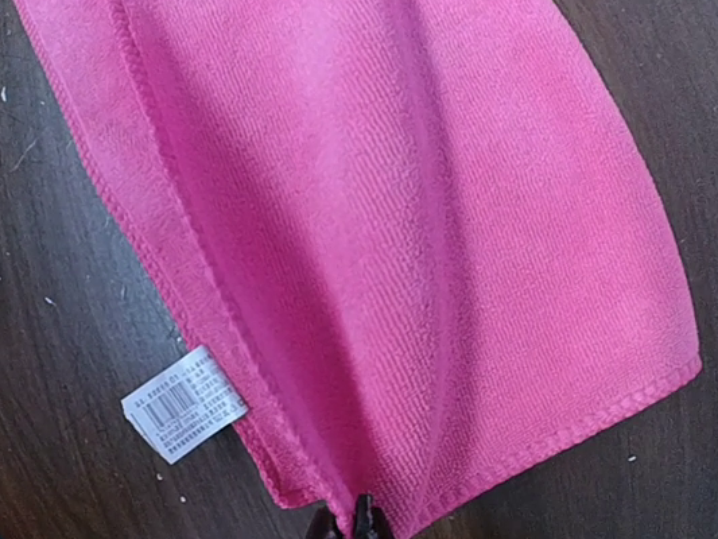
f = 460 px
If I'm looking through this camera, how far away is the spot at pixel (359,461)?
Answer:
Roughly 109 mm
Say how far the spot at pixel (205,356) is from the spot at pixel (298,367).
Answer:
Roughly 35 mm
Distance of the spot at pixel (99,73) from the lens?
Answer:
Roughly 131 mm
Please estimate how far the spot at pixel (503,132) lies from the spot at pixel (116,266).
Answer:
Roughly 128 mm
